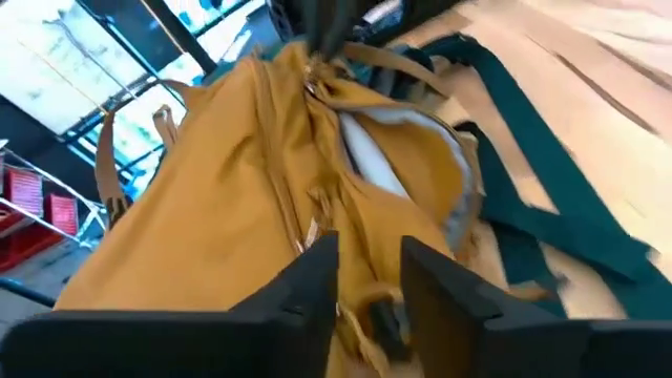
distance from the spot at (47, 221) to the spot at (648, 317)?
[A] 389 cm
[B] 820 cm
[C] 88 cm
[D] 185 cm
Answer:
A
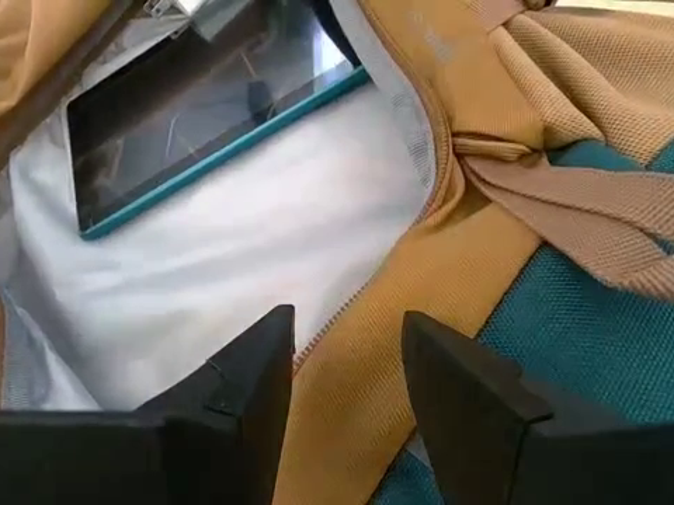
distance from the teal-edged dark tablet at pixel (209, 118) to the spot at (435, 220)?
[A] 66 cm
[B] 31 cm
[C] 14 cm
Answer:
C
